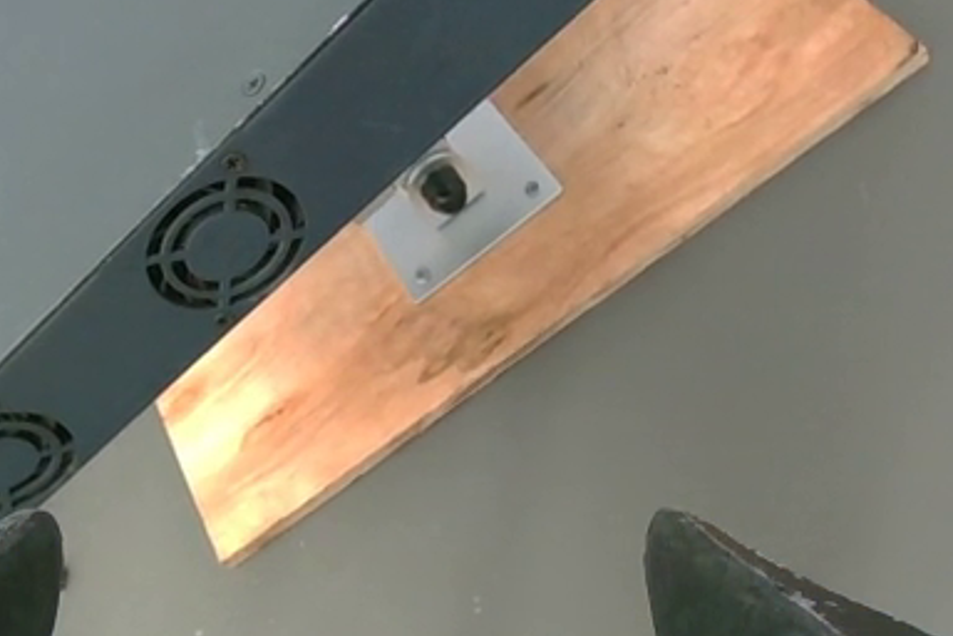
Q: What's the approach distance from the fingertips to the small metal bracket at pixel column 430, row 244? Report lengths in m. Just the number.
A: 0.334
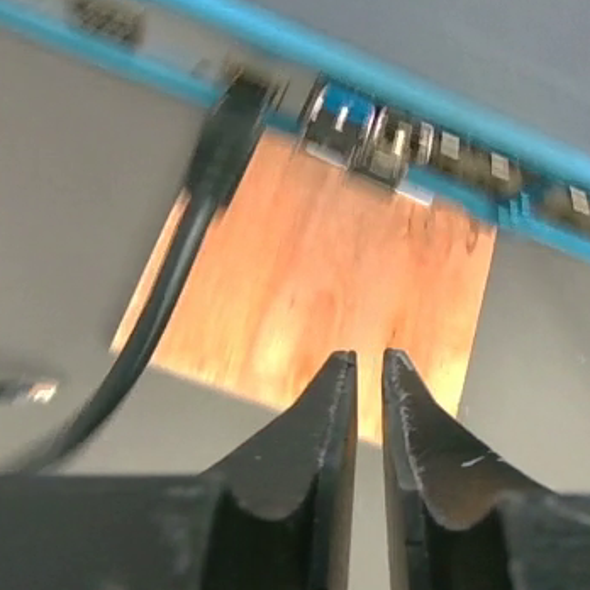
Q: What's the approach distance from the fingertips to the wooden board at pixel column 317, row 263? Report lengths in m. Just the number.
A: 0.213
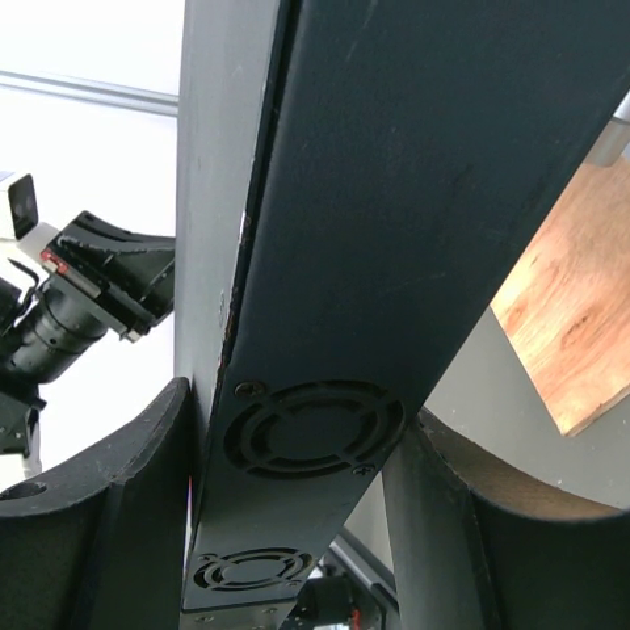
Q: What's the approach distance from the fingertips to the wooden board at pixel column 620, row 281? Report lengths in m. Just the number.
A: 0.168
